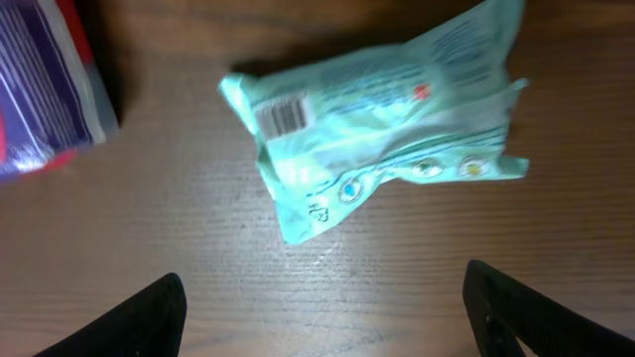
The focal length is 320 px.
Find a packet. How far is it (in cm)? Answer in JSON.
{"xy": [58, 119], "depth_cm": 11.7}
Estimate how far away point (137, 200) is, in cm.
18.3
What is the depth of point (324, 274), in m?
0.20
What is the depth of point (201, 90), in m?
0.16
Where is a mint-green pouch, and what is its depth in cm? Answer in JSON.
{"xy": [387, 113], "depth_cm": 12.7}
